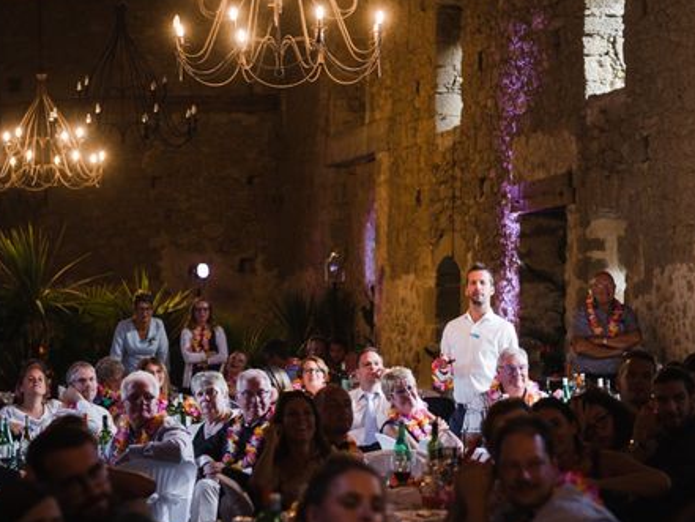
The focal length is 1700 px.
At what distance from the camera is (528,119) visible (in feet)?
43.4

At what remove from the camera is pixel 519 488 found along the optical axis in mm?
4203

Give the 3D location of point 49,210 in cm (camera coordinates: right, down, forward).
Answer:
(-390, -66, 2229)

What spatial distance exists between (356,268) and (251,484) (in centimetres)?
1270

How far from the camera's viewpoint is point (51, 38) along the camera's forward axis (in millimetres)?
22248

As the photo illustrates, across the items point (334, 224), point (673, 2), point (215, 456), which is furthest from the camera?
point (334, 224)

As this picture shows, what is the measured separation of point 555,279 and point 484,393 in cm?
444

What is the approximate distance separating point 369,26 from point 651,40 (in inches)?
287

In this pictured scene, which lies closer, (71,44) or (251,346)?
(251,346)

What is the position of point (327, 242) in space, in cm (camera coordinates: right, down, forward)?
(-24, -22, 1960)

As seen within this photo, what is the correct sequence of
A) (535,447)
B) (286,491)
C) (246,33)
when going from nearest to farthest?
(535,447) → (286,491) → (246,33)

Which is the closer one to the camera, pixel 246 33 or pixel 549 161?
pixel 246 33

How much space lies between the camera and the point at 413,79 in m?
16.3

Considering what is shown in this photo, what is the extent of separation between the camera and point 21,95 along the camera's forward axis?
22125mm

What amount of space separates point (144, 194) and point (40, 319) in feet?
23.9

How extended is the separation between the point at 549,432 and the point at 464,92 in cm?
1087

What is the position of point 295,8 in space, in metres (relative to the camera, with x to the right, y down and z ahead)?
(-0.62, -3.02, 20.26)

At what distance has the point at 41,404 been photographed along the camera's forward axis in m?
8.45

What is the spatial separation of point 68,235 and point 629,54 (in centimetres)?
1238

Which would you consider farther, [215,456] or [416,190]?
[416,190]

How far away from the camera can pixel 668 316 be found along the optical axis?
1050cm

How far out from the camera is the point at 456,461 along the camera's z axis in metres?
6.36

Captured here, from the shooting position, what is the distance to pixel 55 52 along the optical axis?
2223 cm
